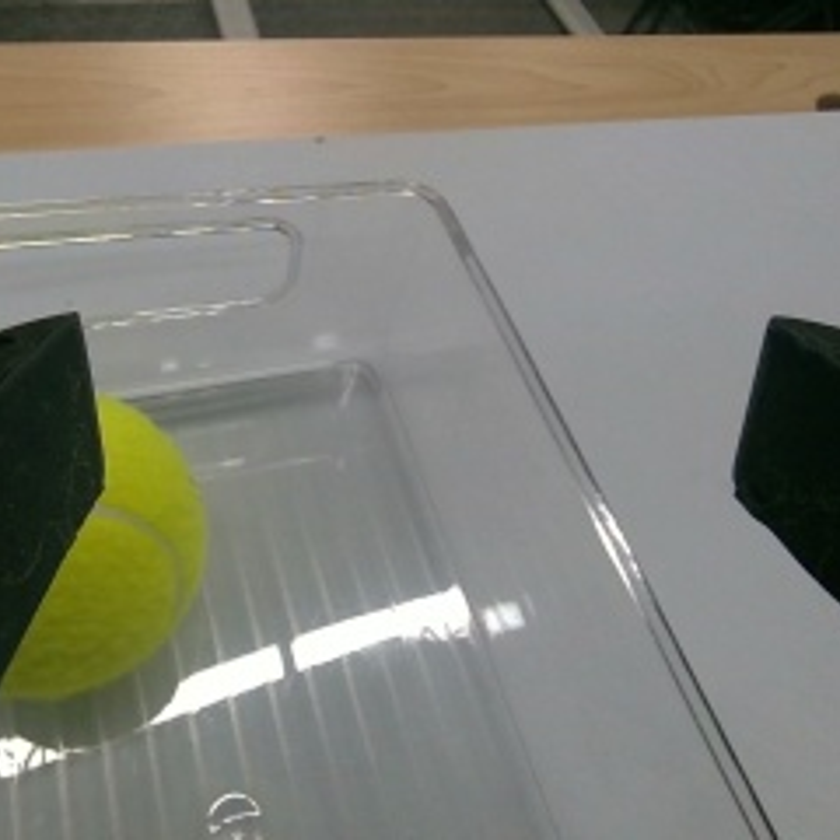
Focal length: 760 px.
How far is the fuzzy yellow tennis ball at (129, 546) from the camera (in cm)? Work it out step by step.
Actual size ≈ 5.8 cm
Edge pixels: (80, 690), (167, 435)
Size in pixels = √((167 − 80)² + (690 − 435)²) = 269 px
Depth = focal length × actual size / size in pixels = 760 × 5.8 / 269 = 16.4 cm
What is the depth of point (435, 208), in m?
0.192
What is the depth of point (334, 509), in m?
0.227
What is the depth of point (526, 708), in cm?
20.5
